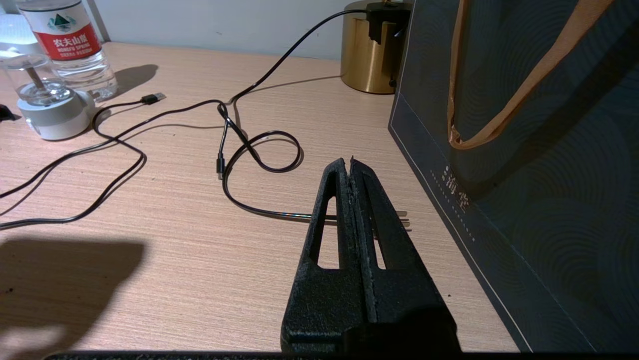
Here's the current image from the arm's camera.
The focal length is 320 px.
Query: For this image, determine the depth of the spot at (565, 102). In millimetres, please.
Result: 170
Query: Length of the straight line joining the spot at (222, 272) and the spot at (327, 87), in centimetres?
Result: 33.3
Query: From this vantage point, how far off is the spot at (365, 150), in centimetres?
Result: 38.7
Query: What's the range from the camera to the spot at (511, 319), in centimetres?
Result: 23.0
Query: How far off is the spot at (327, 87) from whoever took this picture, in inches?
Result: 19.6
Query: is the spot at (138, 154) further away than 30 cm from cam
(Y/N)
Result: Y.
